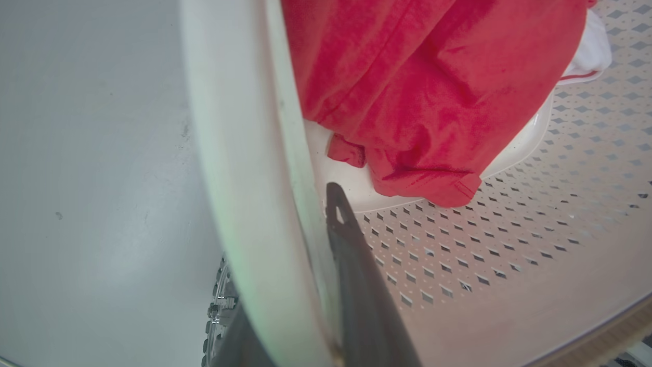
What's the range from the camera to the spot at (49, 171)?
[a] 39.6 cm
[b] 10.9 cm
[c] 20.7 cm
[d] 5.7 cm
a
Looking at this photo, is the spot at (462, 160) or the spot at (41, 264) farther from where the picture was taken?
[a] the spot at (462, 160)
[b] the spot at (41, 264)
b
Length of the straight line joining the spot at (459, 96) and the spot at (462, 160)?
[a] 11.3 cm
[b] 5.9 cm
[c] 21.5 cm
b
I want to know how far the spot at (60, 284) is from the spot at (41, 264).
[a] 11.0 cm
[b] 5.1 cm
b
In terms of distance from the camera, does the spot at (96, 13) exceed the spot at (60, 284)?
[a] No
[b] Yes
a
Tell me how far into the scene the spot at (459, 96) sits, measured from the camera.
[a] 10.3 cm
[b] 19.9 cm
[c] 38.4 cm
b
